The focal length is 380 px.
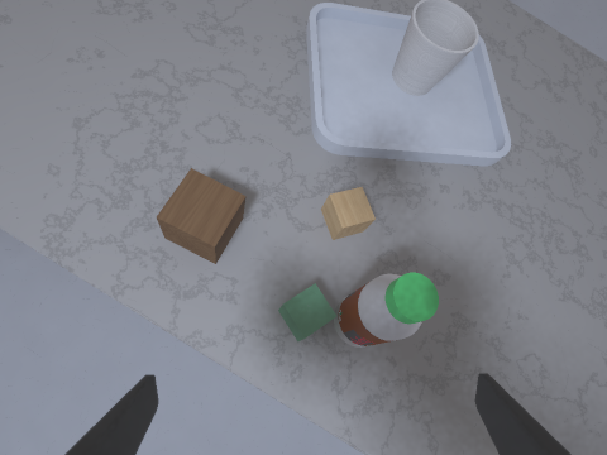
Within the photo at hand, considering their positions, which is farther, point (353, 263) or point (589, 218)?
point (589, 218)

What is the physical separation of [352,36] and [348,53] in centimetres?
2.9

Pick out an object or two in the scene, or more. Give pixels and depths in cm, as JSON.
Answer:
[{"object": "block", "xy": [306, 312], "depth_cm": 29.5}, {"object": "cube", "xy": [347, 212], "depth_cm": 33.1}, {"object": "tray", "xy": [387, 108], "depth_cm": 42.1}, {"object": "cup", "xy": [425, 56], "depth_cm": 37.7}, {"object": "bottle", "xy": [386, 310], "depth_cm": 24.2}]

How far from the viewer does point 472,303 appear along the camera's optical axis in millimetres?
359

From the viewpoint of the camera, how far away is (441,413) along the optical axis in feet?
1.041

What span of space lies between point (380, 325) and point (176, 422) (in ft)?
3.012

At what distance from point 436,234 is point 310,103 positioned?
19.0cm

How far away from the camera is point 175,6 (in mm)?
417

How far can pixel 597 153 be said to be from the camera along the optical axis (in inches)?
18.33

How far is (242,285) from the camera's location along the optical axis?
1.064 feet

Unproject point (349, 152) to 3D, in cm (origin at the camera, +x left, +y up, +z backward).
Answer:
(-4.7, 7.6, -38.5)

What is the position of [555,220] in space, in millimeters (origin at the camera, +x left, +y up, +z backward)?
(-280, 7, -415)

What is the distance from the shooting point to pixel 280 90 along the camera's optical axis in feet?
1.327

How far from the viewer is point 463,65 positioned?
470 mm

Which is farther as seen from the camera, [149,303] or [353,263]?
[353,263]

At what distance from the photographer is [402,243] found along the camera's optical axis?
1.206ft

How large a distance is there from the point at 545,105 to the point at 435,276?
11.66 inches
